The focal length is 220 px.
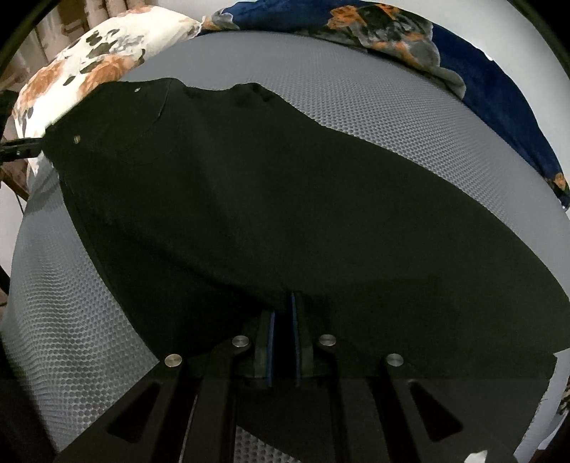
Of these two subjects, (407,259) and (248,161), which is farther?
(248,161)

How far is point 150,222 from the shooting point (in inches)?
5.41

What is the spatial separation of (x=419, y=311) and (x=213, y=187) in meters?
0.161

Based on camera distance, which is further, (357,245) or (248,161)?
(248,161)

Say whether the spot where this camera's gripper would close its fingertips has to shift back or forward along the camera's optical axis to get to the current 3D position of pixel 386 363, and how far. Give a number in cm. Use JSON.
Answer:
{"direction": "back", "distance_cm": 6.7}

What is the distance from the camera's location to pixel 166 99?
193mm

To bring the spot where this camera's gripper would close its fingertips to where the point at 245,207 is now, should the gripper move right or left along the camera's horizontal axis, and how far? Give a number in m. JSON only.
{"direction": "left", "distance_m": 0.026}

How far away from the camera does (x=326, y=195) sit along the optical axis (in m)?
0.148

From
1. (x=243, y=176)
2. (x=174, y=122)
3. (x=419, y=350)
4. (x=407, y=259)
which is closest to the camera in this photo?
(x=419, y=350)

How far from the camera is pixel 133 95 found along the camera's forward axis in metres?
0.206

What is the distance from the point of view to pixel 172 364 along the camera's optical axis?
0.203 ft

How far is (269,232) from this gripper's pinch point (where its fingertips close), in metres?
0.044

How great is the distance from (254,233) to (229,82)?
0.770 feet

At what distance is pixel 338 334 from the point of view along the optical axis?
11.3cm

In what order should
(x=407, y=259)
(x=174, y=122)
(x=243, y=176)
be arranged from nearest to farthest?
(x=407, y=259) < (x=243, y=176) < (x=174, y=122)

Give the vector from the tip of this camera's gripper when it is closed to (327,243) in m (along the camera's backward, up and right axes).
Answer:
(-0.004, 0.035, 0.025)

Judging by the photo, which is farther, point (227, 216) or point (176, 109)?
point (176, 109)

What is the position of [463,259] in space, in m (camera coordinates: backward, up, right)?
(-0.126, -0.014, 0.136)

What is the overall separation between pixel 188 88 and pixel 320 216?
9.03 inches

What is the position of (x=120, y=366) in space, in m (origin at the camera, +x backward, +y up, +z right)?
(-0.105, -0.091, -0.119)

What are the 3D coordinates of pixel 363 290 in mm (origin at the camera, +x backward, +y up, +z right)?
(-120, -29, 46)

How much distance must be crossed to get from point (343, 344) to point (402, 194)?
0.123 metres

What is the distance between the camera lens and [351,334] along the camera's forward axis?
0.369ft

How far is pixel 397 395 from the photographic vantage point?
0.047 metres

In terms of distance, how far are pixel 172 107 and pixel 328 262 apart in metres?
0.227

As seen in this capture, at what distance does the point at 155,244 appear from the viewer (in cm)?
13.3

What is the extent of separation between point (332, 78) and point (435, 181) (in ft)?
0.642
